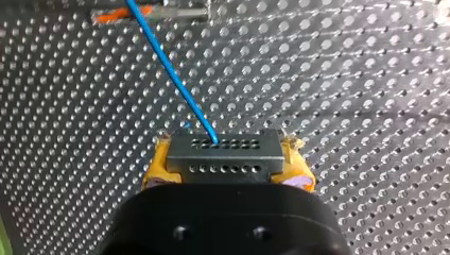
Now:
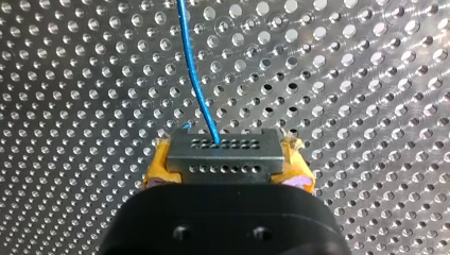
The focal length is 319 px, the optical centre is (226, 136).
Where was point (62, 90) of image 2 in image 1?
[103, 190]
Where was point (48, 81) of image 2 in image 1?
[94, 183]
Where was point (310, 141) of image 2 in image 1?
hidden
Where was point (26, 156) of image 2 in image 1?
[70, 230]
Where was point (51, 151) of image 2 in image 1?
[89, 228]
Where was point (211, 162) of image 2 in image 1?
moved
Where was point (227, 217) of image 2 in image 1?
on the gripper
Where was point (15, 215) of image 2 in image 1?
out of view
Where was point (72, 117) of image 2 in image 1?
[108, 207]
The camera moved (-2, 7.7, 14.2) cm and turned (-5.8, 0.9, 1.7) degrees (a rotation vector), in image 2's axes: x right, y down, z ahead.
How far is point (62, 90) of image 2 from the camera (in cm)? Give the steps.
In image 1: (103, 190)
Lens distortion: small
Corrected for the turn = (103, 190) rotated by (5.8, -0.9, -1.7) degrees = (100, 161)
Shift in y = 161 − 90 = 71 px
Pixels from centre = 161 − 136 = 25 px
Depth = (focal length × move down − pixels from centre × move ahead) ÷ shift = (319 × 7.7 − 25 × 14.2) ÷ 71 = (2456.3 − 355) ÷ 71 = 2101.3 ÷ 71 = 29.6 cm
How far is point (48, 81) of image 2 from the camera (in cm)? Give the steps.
In image 1: (94, 183)
Lens distortion: small
Corrected for the turn = (94, 183) rotated by (5.8, -0.9, -1.7) degrees = (90, 155)
Shift in y = 155 − 81 = 74 px
Pixels from centre = 155 − 136 = 19 px
Depth = (focal length × move down − pixels from centre × move ahead) ÷ shift = (319 × 7.7 − 19 × 14.2) ÷ 74 = (2456.3 − 269.8) ÷ 74 = 2186.5 ÷ 74 = 29.5 cm
